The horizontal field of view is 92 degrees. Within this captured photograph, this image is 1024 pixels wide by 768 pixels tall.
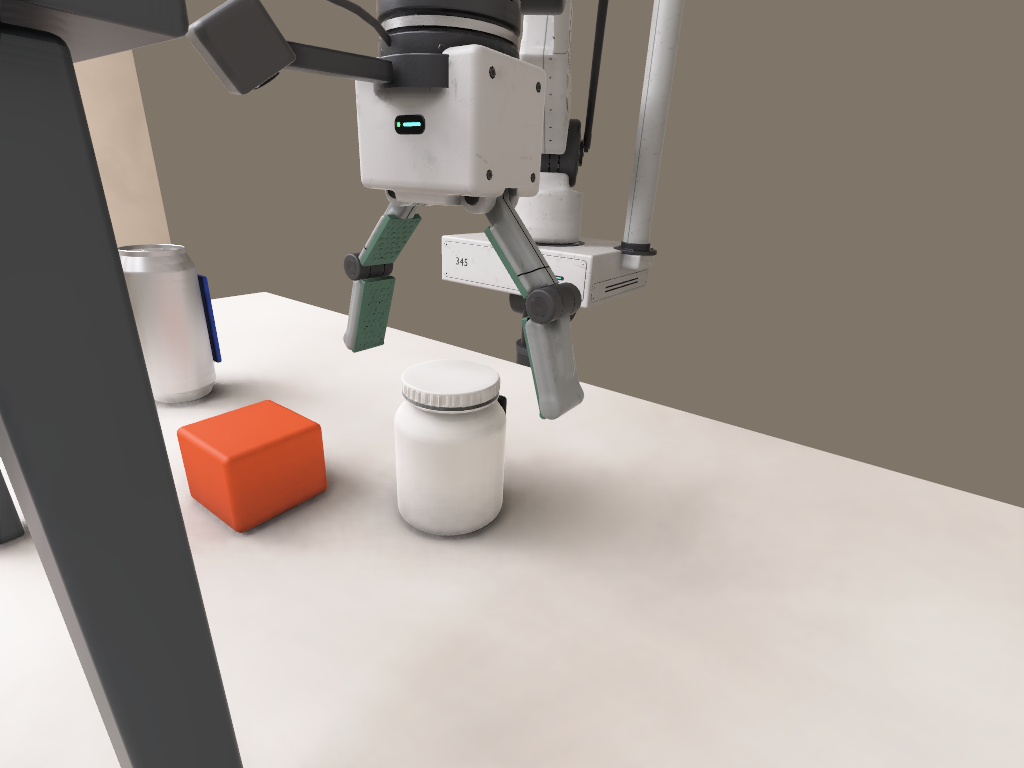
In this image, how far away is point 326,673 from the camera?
20.7 cm

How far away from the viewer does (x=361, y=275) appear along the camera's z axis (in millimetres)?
292

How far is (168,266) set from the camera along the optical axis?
0.396 metres

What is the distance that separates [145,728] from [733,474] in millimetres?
360

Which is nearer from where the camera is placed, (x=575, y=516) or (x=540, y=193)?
(x=575, y=516)

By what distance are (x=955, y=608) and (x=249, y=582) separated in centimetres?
36.4

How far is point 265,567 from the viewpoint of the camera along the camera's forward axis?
261 millimetres

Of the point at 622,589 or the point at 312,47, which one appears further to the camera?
the point at 622,589

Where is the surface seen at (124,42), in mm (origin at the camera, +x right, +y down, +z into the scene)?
(-57, -51, 74)

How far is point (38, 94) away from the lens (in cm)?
6.9

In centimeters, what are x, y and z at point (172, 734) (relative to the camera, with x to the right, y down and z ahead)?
(-7.6, 7.9, 11.1)

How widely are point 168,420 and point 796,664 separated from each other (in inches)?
18.01

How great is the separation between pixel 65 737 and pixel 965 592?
417 millimetres

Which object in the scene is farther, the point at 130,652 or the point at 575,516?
the point at 575,516

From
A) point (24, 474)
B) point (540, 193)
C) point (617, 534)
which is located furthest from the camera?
point (540, 193)

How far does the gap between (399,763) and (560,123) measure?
91.5 cm

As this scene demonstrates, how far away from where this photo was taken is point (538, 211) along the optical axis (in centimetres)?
100.3

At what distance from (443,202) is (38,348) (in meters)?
0.176

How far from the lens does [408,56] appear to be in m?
0.201

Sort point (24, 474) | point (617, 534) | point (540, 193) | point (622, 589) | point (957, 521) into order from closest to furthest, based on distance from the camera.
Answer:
point (24, 474)
point (622, 589)
point (617, 534)
point (957, 521)
point (540, 193)

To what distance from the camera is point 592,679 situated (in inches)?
8.30

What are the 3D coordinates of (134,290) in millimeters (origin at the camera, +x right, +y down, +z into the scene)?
(-297, -74, 391)

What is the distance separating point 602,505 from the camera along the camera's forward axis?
327mm
